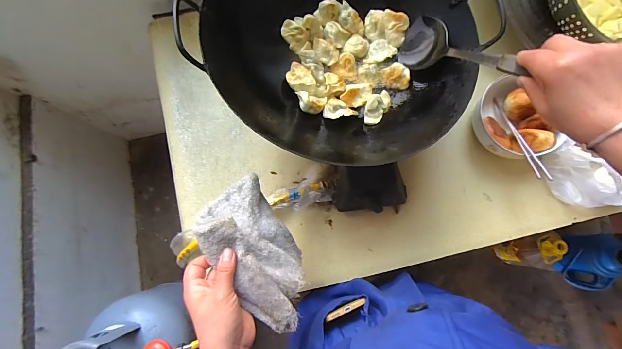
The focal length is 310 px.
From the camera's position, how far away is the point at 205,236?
400 mm

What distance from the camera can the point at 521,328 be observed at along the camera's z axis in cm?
118.7

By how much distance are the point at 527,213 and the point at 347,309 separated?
448 millimetres

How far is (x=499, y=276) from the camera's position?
1.214 meters

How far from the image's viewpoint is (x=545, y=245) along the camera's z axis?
96.7 cm

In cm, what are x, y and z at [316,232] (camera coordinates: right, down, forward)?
(1.3, 12.2, 64.7)

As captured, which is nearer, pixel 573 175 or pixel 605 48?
pixel 605 48

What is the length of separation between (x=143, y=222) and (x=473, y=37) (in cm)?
139.6

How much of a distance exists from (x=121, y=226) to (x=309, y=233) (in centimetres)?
96.2

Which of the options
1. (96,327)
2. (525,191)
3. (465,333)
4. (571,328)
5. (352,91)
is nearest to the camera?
(465,333)

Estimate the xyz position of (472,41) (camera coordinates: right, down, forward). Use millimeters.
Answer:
(280, -230, 516)

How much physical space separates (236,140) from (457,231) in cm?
51.9

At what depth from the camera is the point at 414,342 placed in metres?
0.246

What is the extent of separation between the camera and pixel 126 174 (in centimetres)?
133.3

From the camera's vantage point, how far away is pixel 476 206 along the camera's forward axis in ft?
2.091

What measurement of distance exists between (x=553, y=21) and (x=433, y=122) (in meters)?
0.433

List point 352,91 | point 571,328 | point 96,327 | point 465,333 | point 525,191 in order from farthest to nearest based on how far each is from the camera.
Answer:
point 571,328 → point 96,327 → point 525,191 → point 352,91 → point 465,333

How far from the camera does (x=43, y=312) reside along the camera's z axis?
89.7 cm

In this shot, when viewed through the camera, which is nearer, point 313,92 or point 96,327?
point 313,92

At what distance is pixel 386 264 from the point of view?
633 mm

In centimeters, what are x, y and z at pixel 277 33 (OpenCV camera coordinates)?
(-6.1, -26.3, 57.1)

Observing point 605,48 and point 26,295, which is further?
point 26,295

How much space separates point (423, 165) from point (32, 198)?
1082mm
